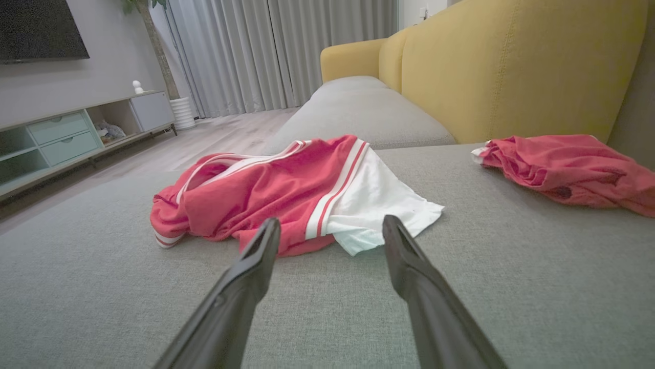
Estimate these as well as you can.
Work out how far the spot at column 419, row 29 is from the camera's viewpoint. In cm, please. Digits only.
115
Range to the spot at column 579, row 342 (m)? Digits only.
0.15
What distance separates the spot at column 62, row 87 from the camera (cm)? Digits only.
203
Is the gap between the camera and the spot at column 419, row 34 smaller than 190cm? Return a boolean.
true
